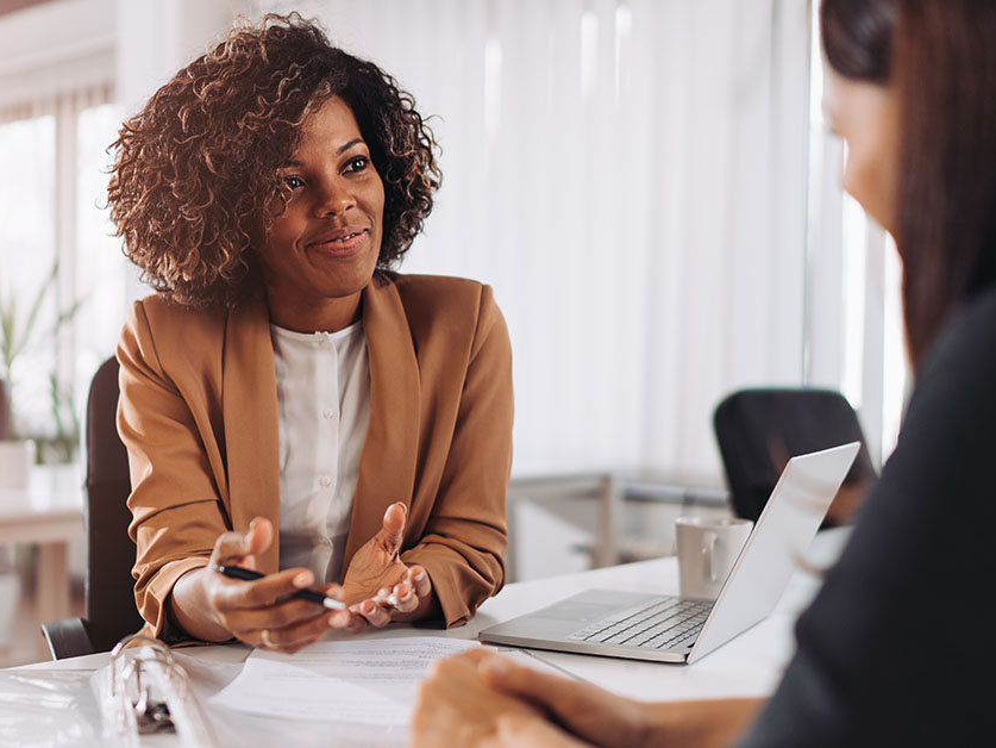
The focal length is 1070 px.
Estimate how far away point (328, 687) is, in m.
0.92
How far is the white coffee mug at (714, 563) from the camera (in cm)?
137.9
